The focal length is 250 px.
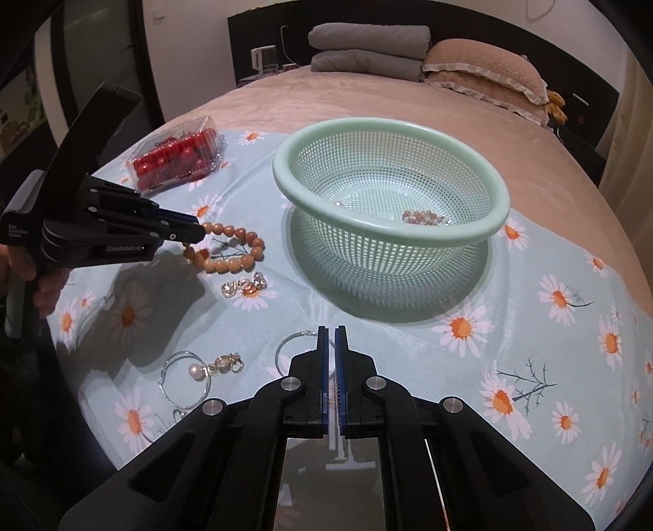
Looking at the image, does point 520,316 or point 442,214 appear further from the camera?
point 442,214

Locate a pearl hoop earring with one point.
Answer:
(190, 374)

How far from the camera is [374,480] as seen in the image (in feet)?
0.372

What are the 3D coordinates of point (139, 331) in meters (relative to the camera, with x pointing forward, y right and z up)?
(0.175, -0.166, -0.054)

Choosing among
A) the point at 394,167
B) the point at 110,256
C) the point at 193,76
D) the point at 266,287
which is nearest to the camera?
the point at 110,256

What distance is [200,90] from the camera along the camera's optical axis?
1.461 metres

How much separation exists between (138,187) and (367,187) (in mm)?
355

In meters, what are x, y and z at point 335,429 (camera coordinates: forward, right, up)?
(0.136, 0.006, -0.099)

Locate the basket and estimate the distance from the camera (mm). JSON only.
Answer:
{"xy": [496, 223], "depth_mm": 138}

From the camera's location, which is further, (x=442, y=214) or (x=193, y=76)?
(x=193, y=76)

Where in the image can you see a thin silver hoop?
(286, 347)

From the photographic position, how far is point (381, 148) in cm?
27.3

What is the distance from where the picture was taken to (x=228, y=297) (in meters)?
0.202

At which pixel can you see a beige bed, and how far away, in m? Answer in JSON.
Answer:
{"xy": [367, 94], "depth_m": 0.601}

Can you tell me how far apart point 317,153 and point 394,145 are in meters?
0.097

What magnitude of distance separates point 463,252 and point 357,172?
0.513 ft

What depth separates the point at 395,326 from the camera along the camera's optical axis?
7.31 inches

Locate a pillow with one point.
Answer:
[486,68]

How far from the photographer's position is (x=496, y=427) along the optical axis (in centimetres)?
12.3

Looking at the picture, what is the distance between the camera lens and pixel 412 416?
0.061 meters

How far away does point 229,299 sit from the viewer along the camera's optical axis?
7.89 inches
